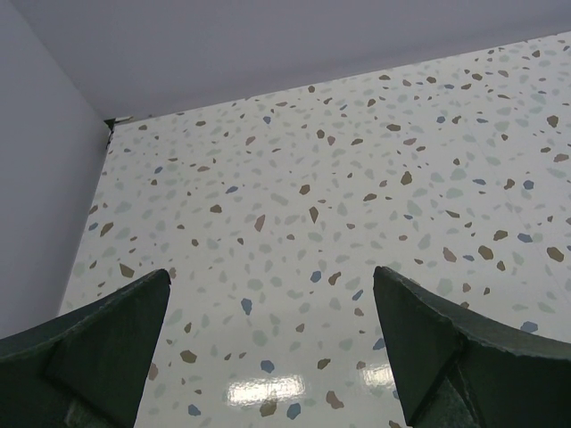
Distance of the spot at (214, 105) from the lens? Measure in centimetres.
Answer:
~64.5cm
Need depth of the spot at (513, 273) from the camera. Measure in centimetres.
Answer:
~37.8cm
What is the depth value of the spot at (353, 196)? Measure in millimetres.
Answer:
~473mm
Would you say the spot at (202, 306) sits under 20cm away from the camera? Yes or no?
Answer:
no
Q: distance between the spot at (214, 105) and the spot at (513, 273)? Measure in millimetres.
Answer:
~541mm
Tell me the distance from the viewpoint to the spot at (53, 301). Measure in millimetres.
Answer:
~479mm
